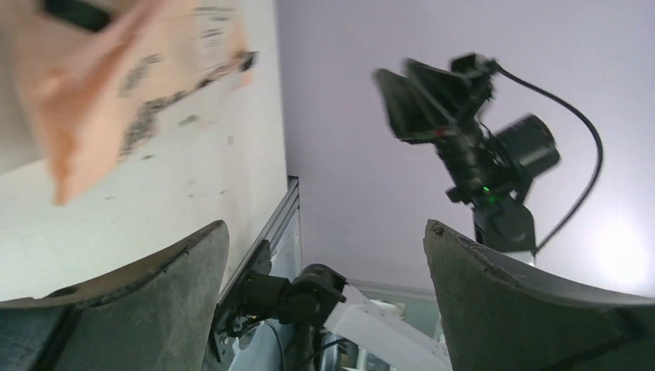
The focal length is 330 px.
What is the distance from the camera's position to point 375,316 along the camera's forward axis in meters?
0.462

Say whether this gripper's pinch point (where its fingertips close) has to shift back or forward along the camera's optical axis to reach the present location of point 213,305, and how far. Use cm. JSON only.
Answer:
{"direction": "back", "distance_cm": 2.0}

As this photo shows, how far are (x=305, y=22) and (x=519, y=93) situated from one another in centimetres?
40.5

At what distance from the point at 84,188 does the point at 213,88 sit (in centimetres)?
18.2

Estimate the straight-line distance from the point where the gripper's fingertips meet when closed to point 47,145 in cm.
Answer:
15.6

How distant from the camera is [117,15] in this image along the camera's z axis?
0.192m

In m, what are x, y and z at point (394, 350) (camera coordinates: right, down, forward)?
(0.090, 0.227, 0.458)

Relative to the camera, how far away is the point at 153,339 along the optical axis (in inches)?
3.35

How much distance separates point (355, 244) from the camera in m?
0.820

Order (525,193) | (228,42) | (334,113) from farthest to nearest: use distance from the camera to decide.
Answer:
1. (334,113)
2. (525,193)
3. (228,42)

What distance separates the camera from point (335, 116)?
0.674 m

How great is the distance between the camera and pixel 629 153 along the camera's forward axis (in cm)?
60.3

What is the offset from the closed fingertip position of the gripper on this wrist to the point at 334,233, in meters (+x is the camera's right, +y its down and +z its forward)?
(0.015, 0.097, 0.668)

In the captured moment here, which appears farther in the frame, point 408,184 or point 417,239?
point 417,239

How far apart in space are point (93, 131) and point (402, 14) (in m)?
0.527

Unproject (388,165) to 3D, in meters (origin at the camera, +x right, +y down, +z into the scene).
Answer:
(0.127, -0.046, 0.705)

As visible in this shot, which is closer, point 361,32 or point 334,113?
point 361,32

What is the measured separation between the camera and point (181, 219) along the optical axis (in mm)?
347

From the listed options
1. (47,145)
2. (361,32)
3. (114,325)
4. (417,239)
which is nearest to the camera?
(114,325)

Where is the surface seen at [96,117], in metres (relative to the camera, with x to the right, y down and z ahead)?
(-0.133, -0.040, 0.189)

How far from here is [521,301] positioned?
7.3 cm

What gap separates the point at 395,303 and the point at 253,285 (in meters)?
0.468

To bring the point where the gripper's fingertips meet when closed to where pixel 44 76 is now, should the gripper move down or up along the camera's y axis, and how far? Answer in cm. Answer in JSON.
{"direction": "up", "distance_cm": 7.3}

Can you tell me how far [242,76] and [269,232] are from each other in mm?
305

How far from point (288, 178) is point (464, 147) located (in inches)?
17.53

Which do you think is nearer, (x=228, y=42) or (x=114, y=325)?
(x=114, y=325)

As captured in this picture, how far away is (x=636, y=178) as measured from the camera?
62.1 cm
